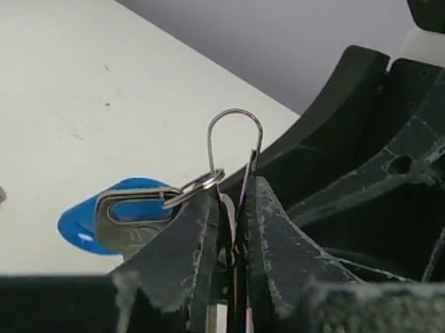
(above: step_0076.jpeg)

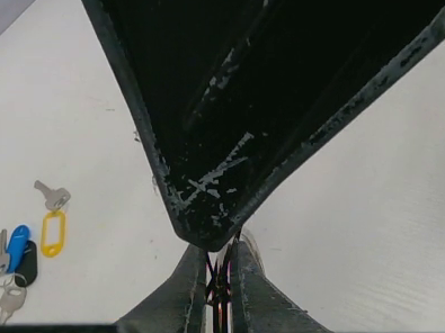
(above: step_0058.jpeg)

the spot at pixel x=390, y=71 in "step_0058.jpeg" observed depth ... 8 cm
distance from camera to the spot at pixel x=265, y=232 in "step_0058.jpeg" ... 35 cm
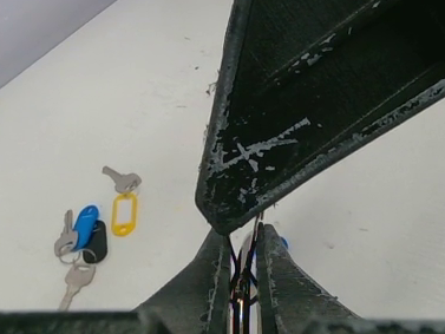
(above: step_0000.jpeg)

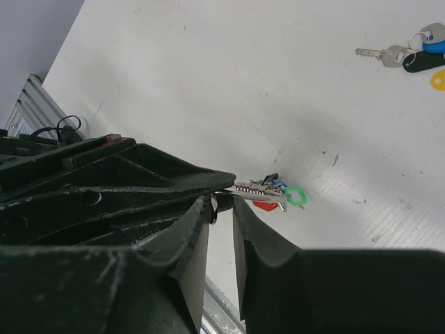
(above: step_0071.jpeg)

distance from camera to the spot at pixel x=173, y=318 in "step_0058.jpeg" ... 8 cm
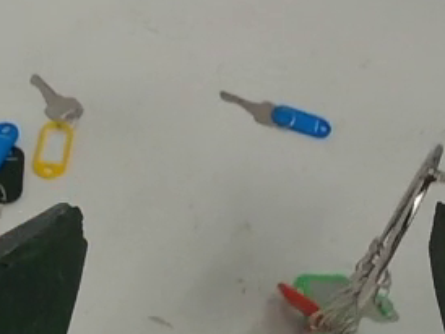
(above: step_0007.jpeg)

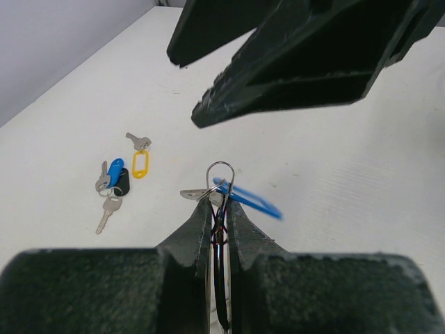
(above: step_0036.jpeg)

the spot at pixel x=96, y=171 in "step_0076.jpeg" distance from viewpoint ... 51 cm
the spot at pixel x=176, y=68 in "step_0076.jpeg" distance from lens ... 71 cm
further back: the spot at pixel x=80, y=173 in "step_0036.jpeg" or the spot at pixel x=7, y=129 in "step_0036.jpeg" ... the spot at pixel x=7, y=129 in "step_0036.jpeg"
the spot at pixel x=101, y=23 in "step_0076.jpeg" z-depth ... 75 cm
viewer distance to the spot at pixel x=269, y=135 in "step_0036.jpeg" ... 38 cm
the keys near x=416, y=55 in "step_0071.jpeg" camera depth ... 29 cm
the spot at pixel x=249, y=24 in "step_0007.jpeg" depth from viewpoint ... 57 cm
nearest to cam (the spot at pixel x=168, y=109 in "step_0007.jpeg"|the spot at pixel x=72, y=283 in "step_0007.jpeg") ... the spot at pixel x=72, y=283 in "step_0007.jpeg"
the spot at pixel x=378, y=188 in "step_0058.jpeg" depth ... 35 cm
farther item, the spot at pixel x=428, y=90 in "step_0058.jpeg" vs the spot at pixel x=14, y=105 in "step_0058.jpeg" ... the spot at pixel x=14, y=105 in "step_0058.jpeg"
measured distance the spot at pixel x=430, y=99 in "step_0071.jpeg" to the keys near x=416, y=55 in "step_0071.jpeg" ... 5 cm
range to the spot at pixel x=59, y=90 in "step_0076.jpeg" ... 59 cm
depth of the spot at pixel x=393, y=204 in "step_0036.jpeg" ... 29 cm
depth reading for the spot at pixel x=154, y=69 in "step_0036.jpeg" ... 53 cm
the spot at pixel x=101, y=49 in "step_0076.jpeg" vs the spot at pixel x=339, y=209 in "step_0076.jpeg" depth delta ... 52 cm
